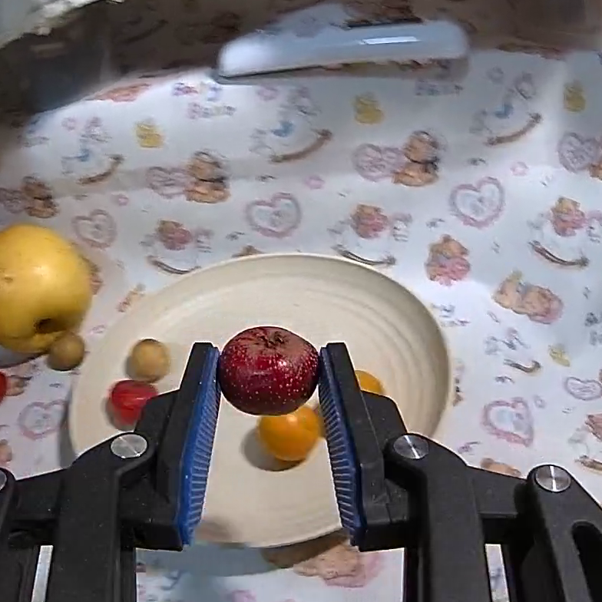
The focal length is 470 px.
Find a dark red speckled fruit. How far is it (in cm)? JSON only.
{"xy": [266, 366], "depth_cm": 11.2}
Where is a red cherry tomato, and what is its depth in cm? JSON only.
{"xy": [130, 394], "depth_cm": 22.5}
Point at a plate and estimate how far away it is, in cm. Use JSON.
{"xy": [258, 504], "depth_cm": 18.4}
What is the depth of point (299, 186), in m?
0.292
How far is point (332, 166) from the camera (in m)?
0.281
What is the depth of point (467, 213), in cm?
28.3
